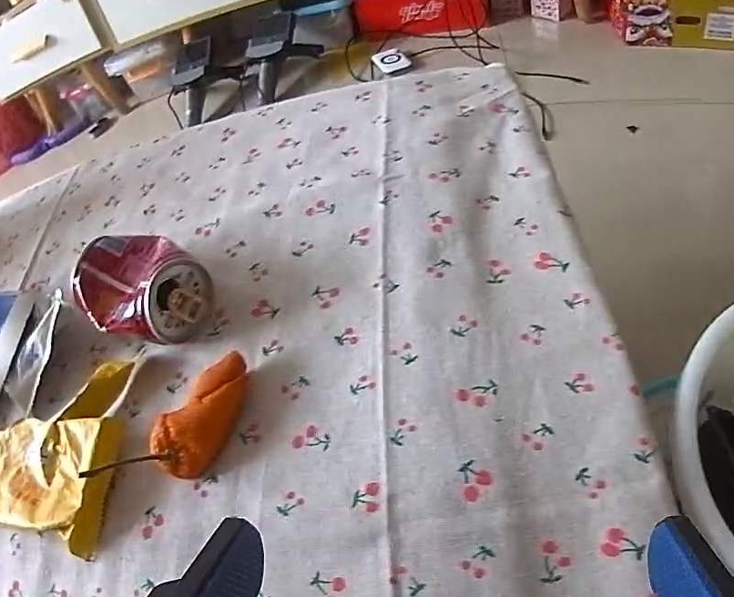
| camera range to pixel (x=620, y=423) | 22.3 centimeters |
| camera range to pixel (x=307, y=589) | 20.8 centimeters |
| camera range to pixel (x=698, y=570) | 7.5 centimeters |
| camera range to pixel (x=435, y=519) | 21.3 centimeters |
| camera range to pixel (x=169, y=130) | 115.6 centimeters |
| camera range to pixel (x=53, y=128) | 132.7 centimeters |
